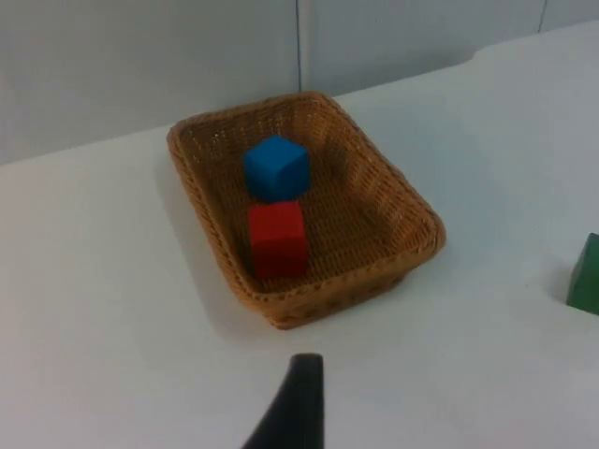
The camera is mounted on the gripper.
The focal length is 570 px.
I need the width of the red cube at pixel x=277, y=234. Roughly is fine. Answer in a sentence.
A gripper closing on the red cube at pixel x=277, y=234 needs an opening of about 0.05m.
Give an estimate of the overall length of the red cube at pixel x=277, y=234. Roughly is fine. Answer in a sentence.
At full length, the red cube at pixel x=277, y=234 measures close to 0.07m.
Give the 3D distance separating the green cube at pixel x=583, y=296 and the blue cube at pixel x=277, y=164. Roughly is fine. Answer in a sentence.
Between the green cube at pixel x=583, y=296 and the blue cube at pixel x=277, y=164, the distance is 0.31m.
